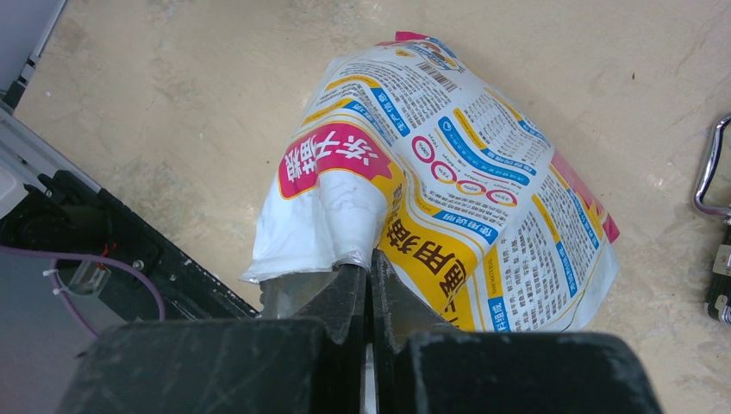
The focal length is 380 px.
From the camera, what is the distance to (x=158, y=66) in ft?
1.635

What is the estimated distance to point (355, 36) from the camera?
0.443 metres

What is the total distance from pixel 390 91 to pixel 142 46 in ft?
1.505

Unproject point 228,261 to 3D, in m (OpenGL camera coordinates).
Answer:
(-0.186, -0.064, -0.482)

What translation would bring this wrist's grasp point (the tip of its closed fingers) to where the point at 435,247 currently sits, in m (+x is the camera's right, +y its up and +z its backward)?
(0.031, 0.010, -0.023)

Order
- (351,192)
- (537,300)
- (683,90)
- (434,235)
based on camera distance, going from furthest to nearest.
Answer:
(683,90)
(537,300)
(434,235)
(351,192)

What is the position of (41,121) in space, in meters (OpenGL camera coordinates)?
(-0.483, 0.133, -0.540)

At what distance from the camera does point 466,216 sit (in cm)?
18.9

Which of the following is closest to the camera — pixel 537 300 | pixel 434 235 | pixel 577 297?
pixel 434 235

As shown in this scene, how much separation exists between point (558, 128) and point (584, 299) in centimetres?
22.1

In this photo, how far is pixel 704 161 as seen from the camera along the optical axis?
37.3 cm

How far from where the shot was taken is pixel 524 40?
0.406 m

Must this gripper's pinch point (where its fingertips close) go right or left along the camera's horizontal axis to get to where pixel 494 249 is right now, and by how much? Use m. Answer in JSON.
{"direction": "right", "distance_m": 0.065}

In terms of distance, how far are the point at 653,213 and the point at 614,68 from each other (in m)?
0.157

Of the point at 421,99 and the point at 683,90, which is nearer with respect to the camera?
the point at 421,99

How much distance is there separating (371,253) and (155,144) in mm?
480

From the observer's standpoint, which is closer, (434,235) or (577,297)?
(434,235)

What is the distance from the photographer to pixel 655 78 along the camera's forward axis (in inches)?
14.99

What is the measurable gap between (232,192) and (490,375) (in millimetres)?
488

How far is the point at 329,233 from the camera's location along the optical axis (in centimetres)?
14.1

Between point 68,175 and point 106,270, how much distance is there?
0.144m

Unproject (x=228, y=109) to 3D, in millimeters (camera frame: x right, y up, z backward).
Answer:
(-186, 132, -478)

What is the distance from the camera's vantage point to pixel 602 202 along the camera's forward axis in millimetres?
393

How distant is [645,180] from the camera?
38.4cm

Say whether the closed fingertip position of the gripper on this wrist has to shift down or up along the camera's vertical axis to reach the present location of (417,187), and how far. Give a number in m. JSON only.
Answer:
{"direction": "up", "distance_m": 0.038}

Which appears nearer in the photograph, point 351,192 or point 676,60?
point 351,192

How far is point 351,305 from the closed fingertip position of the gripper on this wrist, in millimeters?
60
